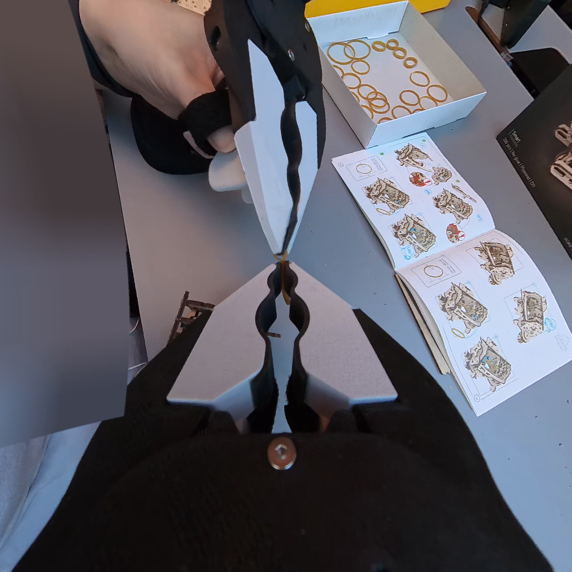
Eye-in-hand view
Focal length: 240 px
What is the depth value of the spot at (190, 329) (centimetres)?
around 8.7 cm
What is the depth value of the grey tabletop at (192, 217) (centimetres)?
around 25.0 cm
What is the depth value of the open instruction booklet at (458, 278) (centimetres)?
around 24.4 cm
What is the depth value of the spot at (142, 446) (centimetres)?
around 5.5 cm
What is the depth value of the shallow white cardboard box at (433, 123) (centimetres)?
around 31.0 cm
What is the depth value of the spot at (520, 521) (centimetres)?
around 19.9 cm
